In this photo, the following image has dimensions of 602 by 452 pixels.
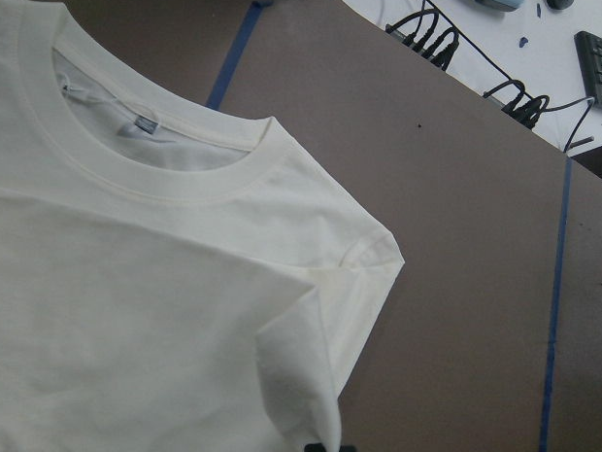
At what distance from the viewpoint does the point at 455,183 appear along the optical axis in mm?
443

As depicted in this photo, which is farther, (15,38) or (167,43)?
(167,43)

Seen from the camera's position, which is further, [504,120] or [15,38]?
[504,120]

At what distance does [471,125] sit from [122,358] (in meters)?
0.39

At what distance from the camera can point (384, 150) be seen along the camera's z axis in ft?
1.35

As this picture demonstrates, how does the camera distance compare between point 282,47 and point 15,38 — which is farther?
point 282,47

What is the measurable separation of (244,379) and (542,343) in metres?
0.32

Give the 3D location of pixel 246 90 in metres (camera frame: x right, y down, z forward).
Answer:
(-0.044, -0.107, 0.359)

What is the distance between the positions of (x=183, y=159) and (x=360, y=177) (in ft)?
0.50

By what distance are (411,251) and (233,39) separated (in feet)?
0.76

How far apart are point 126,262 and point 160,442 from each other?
0.11 m

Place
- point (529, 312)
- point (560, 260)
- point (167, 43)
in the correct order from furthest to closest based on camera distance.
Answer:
1. point (560, 260)
2. point (529, 312)
3. point (167, 43)

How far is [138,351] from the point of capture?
0.28 metres

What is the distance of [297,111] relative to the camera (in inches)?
14.85

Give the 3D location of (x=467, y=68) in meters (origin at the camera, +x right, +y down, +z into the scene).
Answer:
(0.226, -0.214, 0.616)

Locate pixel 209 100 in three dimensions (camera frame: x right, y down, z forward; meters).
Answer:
(-0.069, -0.095, 0.343)

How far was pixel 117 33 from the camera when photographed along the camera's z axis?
32.1 centimetres

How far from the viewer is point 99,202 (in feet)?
0.95

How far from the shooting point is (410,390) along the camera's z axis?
1.204ft

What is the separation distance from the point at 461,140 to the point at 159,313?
13.30 inches

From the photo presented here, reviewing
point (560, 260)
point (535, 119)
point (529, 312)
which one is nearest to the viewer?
point (529, 312)

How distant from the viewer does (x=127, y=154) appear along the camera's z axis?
1.004 ft

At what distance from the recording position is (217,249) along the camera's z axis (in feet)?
1.02
